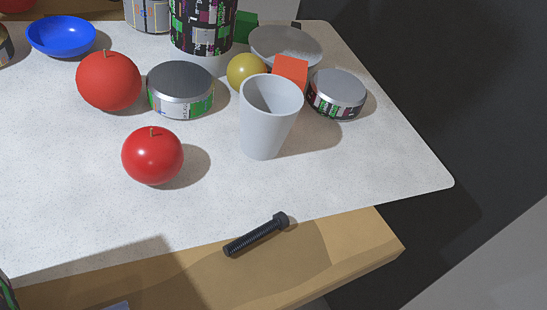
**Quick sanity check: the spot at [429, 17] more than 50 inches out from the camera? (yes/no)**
No

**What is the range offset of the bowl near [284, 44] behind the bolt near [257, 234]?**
Roughly 9.6 inches

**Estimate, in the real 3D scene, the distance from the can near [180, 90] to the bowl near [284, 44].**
Roughly 9.1 inches

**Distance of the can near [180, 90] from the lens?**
Roughly 17.6 inches

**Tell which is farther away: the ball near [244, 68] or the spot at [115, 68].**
The ball near [244, 68]

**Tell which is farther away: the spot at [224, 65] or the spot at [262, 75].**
The spot at [224, 65]

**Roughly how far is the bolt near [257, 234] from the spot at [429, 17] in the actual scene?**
Roughly 21.7 inches

